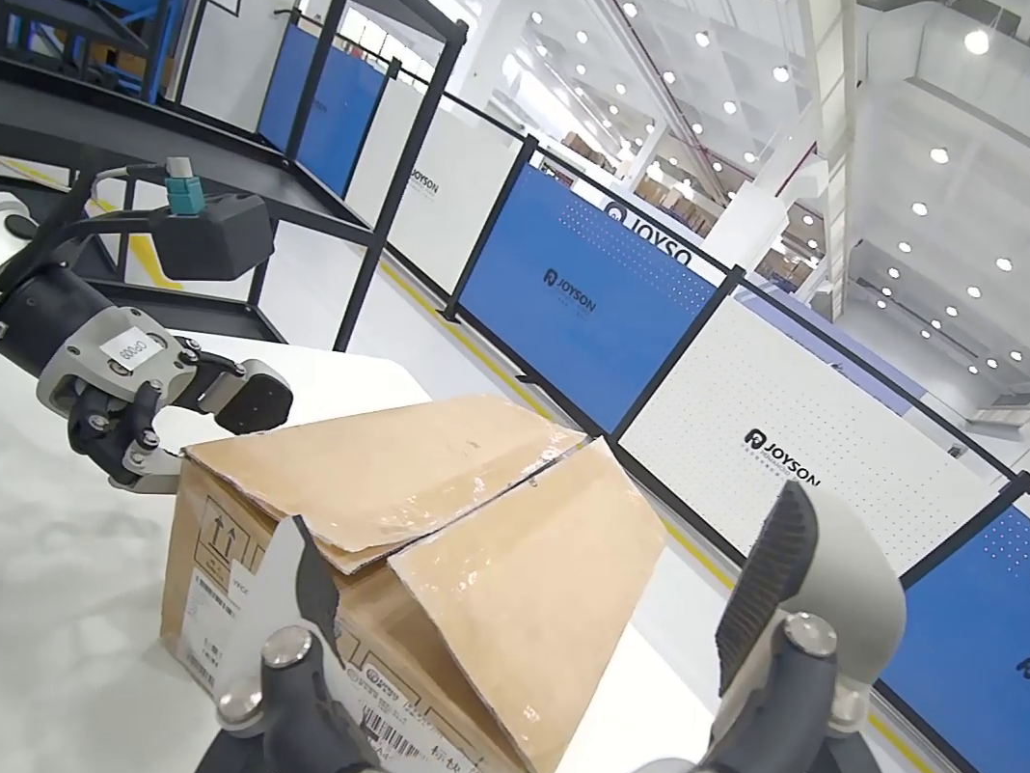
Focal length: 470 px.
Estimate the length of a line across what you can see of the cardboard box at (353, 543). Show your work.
Actual span ≈ 26.3 cm
Edge pixels: (180, 478), (616, 642)
Span in pixels = √((616 - 180)² + (642 - 478)²) = 466 px
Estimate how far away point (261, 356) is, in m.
0.60
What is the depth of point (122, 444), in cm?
22.9
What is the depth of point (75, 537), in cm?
31.6
